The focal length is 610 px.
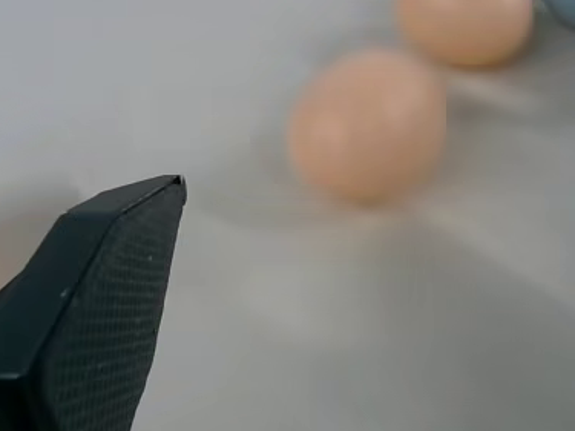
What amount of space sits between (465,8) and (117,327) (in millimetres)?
161

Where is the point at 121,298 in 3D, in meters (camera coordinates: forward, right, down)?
(0.078, -0.020, 0.010)

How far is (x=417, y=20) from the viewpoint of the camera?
198mm

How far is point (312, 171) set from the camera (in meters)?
0.162

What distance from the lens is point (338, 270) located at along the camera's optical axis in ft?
0.482

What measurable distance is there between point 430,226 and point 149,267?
0.086 meters

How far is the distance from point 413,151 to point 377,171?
11 mm

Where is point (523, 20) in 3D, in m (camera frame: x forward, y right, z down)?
(0.191, 0.079, -0.065)

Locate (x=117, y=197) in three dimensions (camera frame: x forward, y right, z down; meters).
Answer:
(0.088, -0.024, -0.003)

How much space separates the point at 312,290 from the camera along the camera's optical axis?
143 mm

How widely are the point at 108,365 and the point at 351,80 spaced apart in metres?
0.107

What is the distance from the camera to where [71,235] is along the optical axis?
75 mm

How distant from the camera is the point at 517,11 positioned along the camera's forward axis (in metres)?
0.188

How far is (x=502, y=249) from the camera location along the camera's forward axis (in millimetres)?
145

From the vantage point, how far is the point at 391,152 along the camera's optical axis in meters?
0.155

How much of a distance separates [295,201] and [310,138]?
18mm

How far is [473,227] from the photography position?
0.151m
